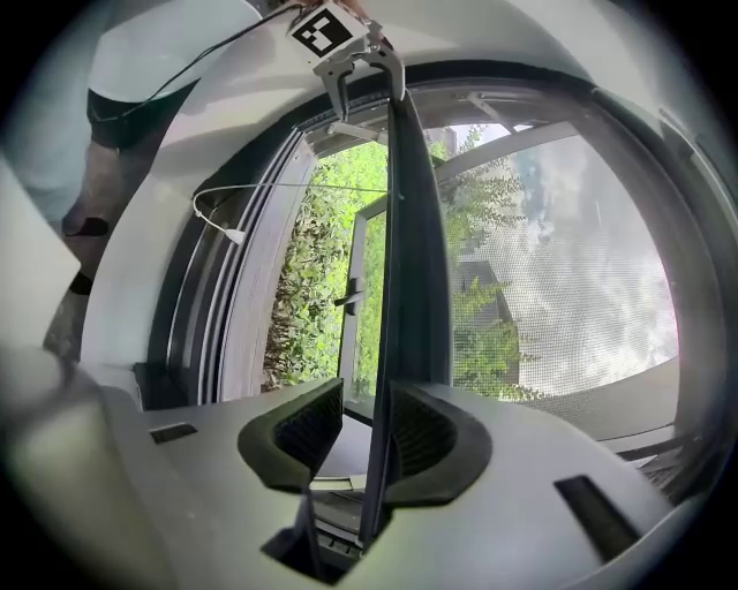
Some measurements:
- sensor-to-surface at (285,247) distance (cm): 35.5
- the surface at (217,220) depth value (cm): 63.9
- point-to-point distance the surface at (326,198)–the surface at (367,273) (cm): 38.0
